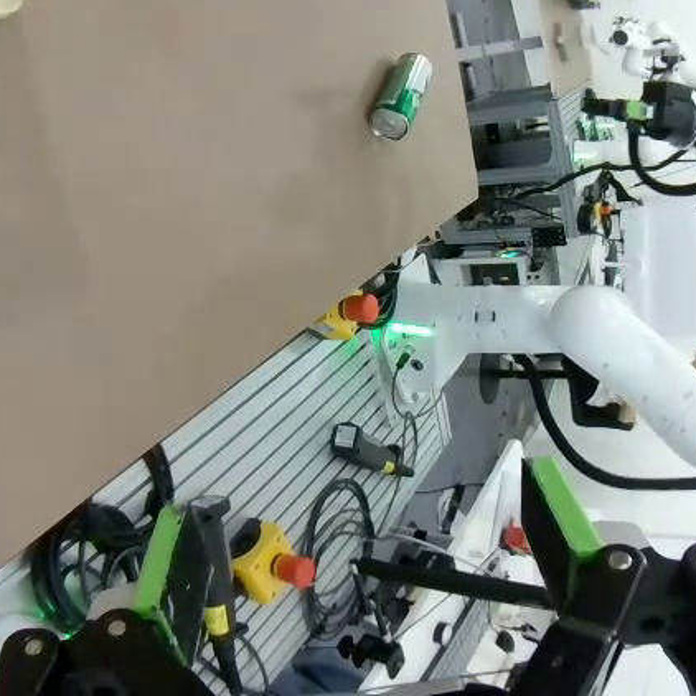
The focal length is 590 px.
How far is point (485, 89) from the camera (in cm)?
318.9
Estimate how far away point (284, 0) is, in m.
0.56
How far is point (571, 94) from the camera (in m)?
2.24
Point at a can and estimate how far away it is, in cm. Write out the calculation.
Pixel: (408, 78)
Edges: (383, 88), (419, 105)
Apparent size = sqrt((419 - 383)**2 + (105 - 88)**2) = 40 px
Real size ~ 5.1 cm
Depth = focal length * real size / apparent size = 590 * 5.1 / 40 = 75.2 cm
